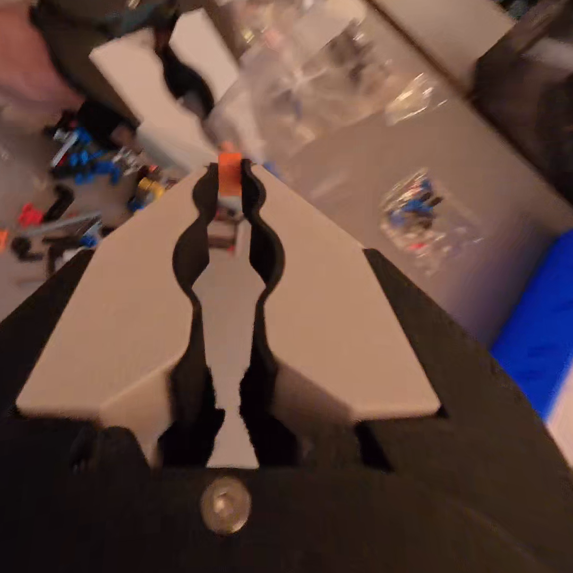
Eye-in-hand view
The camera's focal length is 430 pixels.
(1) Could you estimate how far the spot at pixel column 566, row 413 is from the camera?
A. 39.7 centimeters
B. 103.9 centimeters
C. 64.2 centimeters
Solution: A
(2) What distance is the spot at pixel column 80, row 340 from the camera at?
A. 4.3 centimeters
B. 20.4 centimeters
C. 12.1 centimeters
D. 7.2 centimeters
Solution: D
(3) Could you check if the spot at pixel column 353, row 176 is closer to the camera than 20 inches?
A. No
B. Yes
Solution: B
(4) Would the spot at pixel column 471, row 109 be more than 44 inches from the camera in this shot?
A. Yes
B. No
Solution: B
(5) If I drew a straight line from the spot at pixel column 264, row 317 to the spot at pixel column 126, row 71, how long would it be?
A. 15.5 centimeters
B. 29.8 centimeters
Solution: A
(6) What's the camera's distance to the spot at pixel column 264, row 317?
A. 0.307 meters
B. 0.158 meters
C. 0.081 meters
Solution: C
